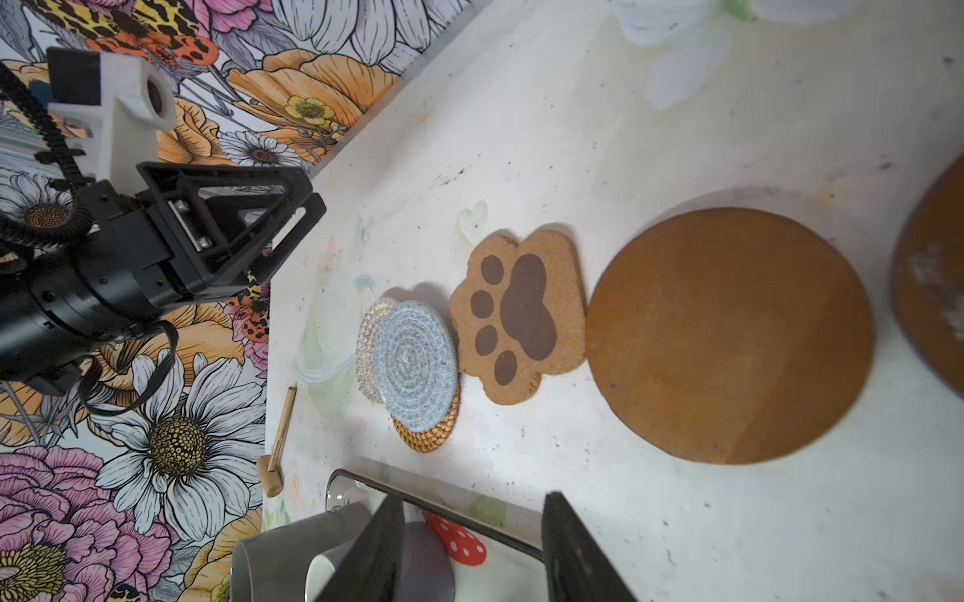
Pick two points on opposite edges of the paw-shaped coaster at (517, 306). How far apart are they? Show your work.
True size ≈ 10.9 cm
Edges: (506, 237), (529, 397)
Apparent size = √((529 - 506)² + (397 - 237)²) = 162 px
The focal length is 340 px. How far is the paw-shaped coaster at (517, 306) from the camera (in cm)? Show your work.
Depth = focal length × true size / apparent size = 340 × 10.9 / 162 = 22.9 cm
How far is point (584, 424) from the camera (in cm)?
20.6
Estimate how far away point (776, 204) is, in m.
0.148
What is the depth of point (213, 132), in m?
0.516
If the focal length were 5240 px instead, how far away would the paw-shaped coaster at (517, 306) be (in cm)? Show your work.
Depth = focal length × true size / apparent size = 5240 × 10.9 / 162 = 352.6 cm
